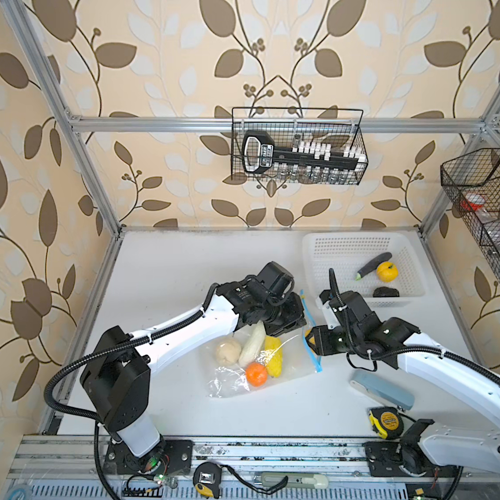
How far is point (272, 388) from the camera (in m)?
0.851
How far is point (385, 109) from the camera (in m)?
0.914
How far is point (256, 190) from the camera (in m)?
1.134
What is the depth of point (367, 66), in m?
0.832
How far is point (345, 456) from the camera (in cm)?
76.3
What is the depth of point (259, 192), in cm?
113.8
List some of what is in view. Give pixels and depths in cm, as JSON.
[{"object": "clear zip bag blue zipper", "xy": [250, 360], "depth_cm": 87.8}, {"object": "yellow orange with green stem", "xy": [387, 272], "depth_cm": 102.5}, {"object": "beige potato toy", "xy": [228, 352], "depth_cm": 87.1}, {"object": "orange toy fruit", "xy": [257, 373], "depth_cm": 83.6}, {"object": "black tool in wire basket", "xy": [261, 153], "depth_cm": 85.5}, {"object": "black tape measure on rail", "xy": [208, 475], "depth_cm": 70.4}]
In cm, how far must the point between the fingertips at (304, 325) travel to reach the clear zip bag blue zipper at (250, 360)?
19.1
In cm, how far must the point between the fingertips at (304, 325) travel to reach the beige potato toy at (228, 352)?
22.4
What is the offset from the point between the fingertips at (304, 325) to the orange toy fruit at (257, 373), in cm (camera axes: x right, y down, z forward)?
-11.6, 13.2, 3.9
